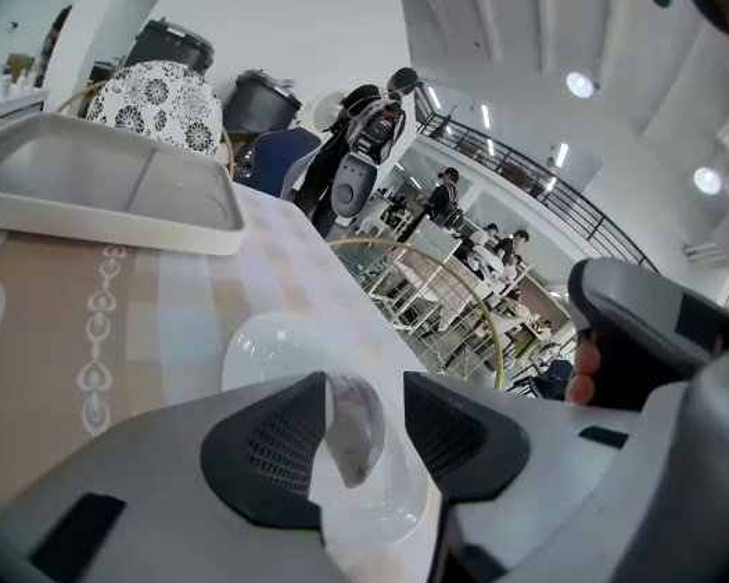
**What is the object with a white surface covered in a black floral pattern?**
It is a chair with a rounded, patterned backrest.

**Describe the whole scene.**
A gripper reaches over a table with a checked cloth in a large, bright indoor room. Chairs and dark bins stand beyond the table, and several people are standing or sitting further back. A railing runs along an upper level under ceiling lights.

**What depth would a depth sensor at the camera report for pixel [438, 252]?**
130.1 cm

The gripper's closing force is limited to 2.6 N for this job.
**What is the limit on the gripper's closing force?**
2.6 N

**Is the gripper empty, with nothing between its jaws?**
No, there is a pale object between its jaws.

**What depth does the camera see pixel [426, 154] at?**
478.6 cm

